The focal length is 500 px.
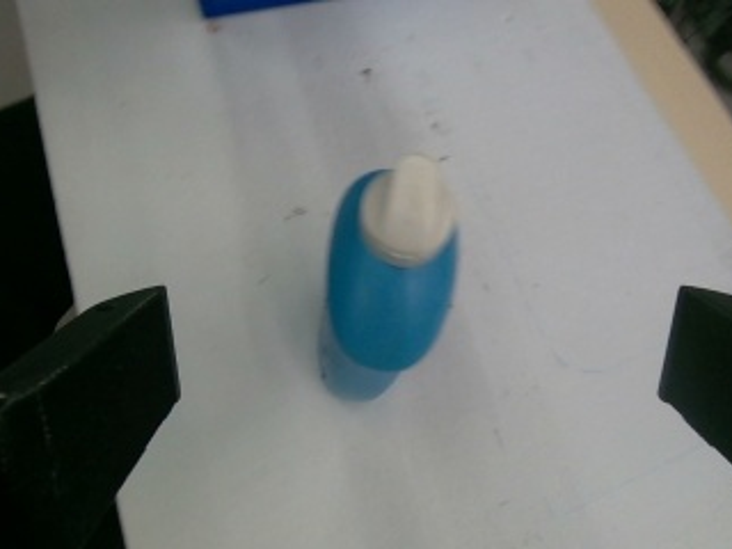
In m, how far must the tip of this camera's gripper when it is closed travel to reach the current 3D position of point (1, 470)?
0.078

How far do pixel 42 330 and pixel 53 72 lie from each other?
22.0cm

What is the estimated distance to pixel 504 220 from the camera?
1.277 feet

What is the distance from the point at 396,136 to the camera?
0.406m

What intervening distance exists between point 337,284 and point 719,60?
1.637 m

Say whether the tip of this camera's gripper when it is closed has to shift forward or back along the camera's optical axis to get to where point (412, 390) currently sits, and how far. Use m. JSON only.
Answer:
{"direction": "forward", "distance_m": 0.227}

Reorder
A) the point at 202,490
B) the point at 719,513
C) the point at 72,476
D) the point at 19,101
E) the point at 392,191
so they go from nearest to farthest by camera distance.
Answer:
the point at 72,476 < the point at 392,191 < the point at 202,490 < the point at 719,513 < the point at 19,101

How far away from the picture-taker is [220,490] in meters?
0.306

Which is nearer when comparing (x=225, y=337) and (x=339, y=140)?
(x=225, y=337)

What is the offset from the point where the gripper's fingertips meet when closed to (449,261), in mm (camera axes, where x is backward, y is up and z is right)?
(-78, 11, 22)

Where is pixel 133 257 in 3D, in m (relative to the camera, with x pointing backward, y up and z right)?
(-0.350, 0.012, -0.163)

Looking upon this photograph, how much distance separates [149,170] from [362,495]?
0.276m

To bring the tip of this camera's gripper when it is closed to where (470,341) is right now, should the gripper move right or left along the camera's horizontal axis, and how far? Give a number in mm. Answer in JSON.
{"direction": "right", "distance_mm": 64}

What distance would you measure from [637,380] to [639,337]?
3.3cm

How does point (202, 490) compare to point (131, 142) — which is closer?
point (202, 490)

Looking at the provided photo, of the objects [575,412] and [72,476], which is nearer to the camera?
[72,476]

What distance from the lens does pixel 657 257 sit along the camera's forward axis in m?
0.391

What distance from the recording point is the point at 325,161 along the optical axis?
39.1cm

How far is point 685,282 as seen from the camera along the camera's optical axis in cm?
38.6

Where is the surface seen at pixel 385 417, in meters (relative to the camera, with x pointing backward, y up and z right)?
(-0.331, -0.095, 0.013)

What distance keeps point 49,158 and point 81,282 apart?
0.103 meters

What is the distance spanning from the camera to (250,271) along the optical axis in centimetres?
35.5

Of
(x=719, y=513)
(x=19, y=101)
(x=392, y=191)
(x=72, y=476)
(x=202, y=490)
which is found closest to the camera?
(x=72, y=476)

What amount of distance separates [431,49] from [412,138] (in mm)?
97

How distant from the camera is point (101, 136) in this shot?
0.378 m

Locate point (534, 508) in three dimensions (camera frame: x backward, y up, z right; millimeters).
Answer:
(-321, -153, 109)

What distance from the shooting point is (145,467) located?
0.305 m
